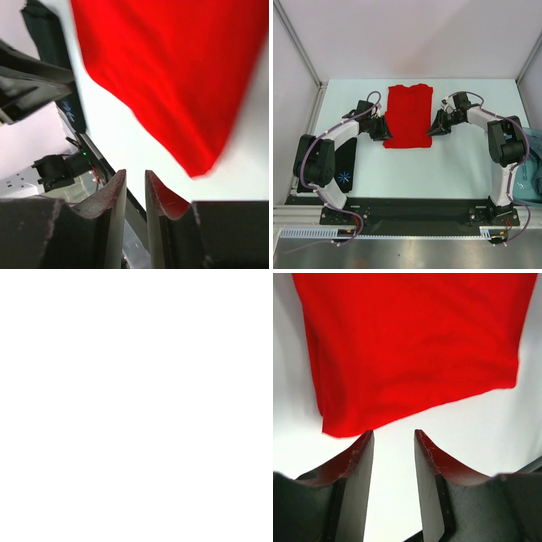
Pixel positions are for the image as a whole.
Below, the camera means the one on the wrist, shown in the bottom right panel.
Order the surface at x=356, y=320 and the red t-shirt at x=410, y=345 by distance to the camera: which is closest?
Pretty sure it's the surface at x=356, y=320.

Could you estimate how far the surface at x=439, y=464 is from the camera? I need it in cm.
The camera is 8.8 cm from the surface at x=439, y=464.

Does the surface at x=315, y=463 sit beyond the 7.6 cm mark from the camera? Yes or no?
yes

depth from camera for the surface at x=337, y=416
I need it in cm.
It's roughly 17.3 cm from the lens.

